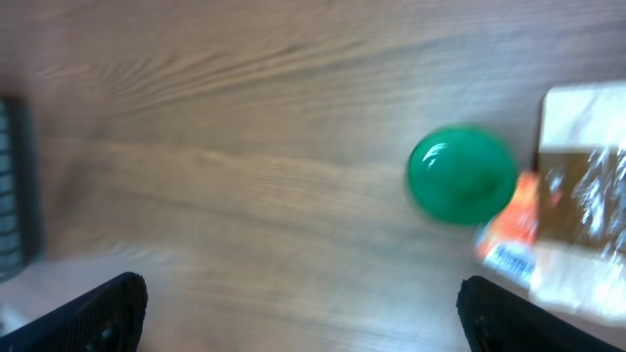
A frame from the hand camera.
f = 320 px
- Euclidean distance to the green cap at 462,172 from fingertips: 0.147 m
